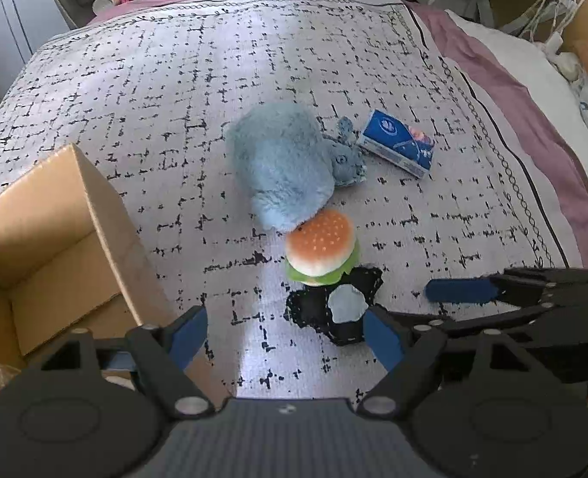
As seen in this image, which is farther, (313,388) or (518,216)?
(518,216)

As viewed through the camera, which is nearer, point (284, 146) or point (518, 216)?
point (284, 146)

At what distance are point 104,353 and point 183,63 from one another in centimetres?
41.1

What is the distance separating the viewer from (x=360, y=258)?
0.247 m

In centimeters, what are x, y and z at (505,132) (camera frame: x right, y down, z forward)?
(30.0, -14.8, 36.3)

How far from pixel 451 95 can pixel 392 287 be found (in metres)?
0.310

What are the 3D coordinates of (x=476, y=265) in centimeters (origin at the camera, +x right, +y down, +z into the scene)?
(16.5, 2.4, 25.6)

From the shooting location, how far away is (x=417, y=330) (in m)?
0.100

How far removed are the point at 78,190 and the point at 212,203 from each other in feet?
0.372

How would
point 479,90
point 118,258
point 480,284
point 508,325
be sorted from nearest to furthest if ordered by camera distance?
point 508,325
point 118,258
point 480,284
point 479,90

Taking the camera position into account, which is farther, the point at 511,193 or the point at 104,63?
the point at 104,63

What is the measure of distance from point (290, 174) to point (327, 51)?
0.938ft

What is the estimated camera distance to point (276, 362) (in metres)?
0.209

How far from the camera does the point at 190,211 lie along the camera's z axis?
261 mm

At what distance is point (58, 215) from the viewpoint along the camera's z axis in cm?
20.4

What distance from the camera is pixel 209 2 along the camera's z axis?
1.533ft

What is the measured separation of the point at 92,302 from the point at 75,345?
0.566 feet

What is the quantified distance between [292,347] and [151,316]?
0.335 ft

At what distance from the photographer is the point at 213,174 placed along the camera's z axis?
0.279m

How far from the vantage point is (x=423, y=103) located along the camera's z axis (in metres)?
0.353

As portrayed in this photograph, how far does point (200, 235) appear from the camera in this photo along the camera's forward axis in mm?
251

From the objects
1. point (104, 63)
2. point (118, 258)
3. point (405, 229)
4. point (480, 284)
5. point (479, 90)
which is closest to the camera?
point (118, 258)

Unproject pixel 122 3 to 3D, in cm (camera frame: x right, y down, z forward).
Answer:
(-43.5, -60.2, 56.6)
